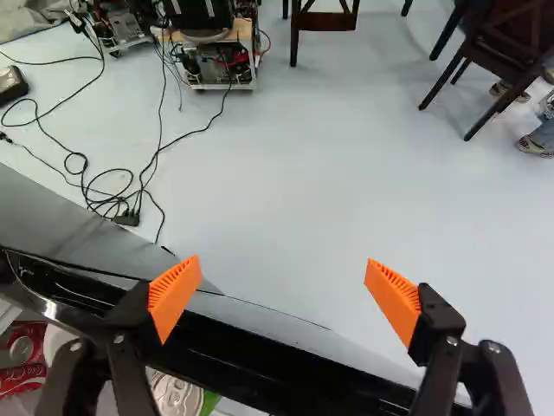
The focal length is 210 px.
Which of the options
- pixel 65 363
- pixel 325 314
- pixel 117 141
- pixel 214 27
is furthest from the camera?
pixel 117 141

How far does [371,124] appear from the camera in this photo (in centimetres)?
133.3

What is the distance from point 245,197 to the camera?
1.115 m

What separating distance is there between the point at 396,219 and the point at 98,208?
1575 millimetres

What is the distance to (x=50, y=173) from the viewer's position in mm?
1192

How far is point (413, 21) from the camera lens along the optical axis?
6.076 feet

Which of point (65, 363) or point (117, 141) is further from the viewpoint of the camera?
point (117, 141)

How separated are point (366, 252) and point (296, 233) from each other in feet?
1.134

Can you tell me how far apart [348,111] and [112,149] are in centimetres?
151.9

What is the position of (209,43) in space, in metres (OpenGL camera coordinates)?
(-0.429, 0.987, -1.174)

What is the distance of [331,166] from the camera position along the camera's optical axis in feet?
3.917

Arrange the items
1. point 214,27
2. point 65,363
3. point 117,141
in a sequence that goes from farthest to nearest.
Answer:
point 117,141, point 214,27, point 65,363

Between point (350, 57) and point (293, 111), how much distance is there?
75.6cm

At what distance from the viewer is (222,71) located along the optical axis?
1.298 meters

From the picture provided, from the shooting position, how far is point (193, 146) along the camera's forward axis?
1.264 m

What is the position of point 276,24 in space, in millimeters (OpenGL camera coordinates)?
(-71, 1680, -1797)

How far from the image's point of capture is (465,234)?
102.5 cm

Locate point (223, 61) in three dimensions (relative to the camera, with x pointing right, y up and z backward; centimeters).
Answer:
(-36.8, 93.5, -124.2)

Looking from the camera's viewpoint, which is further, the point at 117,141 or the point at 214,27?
the point at 117,141

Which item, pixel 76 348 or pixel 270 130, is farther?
pixel 270 130

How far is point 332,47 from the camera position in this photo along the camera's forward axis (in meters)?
1.666

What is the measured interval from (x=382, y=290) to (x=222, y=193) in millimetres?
1072

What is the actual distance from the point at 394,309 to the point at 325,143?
1249mm
